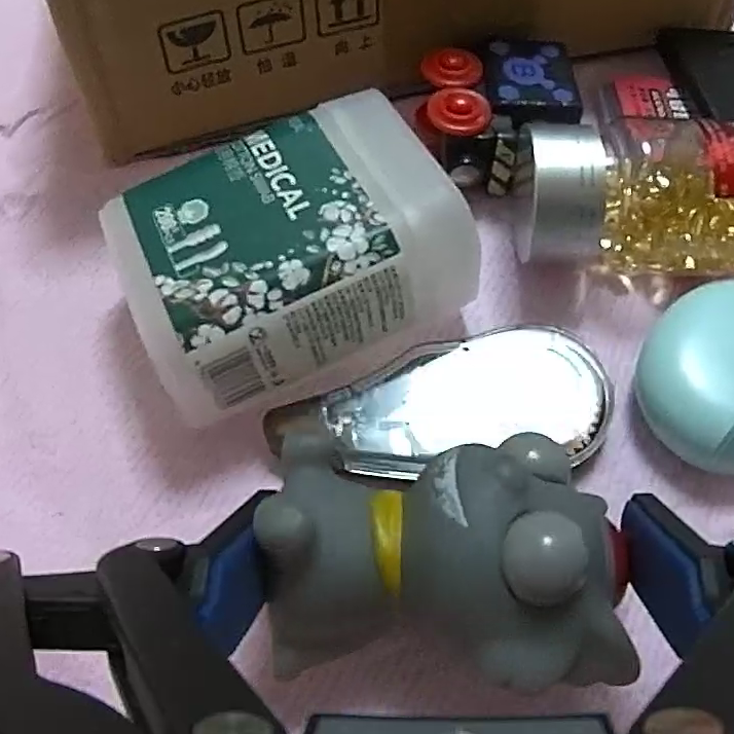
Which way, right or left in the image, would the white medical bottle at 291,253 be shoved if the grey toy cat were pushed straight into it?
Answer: Left
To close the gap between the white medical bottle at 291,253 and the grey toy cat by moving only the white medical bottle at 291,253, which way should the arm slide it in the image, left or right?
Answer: Right
